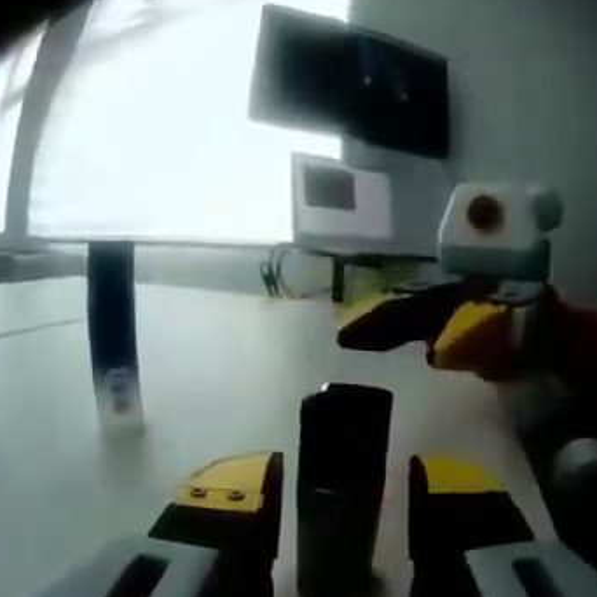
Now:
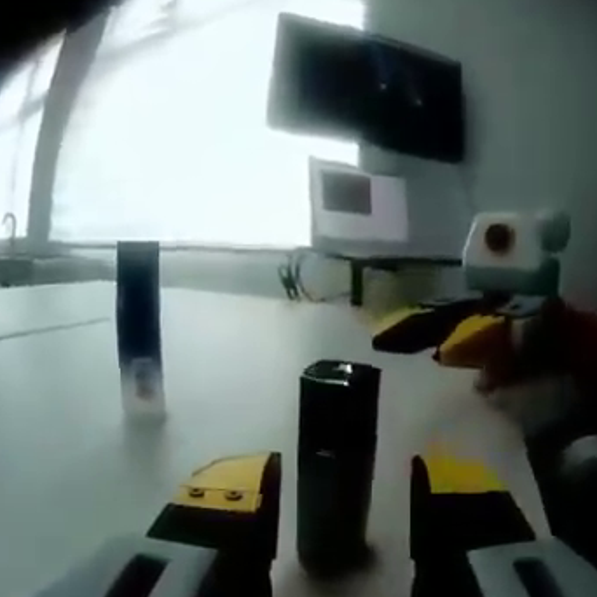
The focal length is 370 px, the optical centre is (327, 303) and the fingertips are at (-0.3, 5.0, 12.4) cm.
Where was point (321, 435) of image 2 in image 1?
[322, 469]
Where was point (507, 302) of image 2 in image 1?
[498, 289]
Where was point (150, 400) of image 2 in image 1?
[127, 413]
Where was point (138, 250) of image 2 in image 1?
[112, 251]
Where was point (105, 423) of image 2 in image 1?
[84, 427]
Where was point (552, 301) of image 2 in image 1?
[546, 289]
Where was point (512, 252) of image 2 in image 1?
[500, 230]
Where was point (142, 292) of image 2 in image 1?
[115, 295]
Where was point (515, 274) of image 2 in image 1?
[504, 256]
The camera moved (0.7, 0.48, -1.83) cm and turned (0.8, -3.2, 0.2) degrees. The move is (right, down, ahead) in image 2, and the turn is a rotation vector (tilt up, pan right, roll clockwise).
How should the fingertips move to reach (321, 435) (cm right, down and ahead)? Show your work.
Same point in image 1: (322, 469)
Lens distortion: too large to triangulate
Depth by eye ≈ 11.0 cm
Right of the camera ≈ -0.2 cm
Down from the camera ≈ 4.1 cm
From the fingertips = (right, down, depth) - fingertips = (-0.2, 4.1, 11.0) - (-0.3, 5.0, 12.4) = (0.1, -0.9, -1.4) cm
Between the fingers? yes
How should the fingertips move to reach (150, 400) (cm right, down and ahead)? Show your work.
Same point in image 1: (127, 413)
Lens distortion: too large to triangulate
Depth by eye ≈ 22.5 cm
Right of the camera ≈ -12.0 cm
Down from the camera ≈ 6.6 cm
From the fingertips = (right, down, depth) - fingertips = (-12.0, 6.6, 22.5) - (-0.3, 5.0, 12.4) = (-11.7, 1.6, 10.1) cm
Between the fingers? no
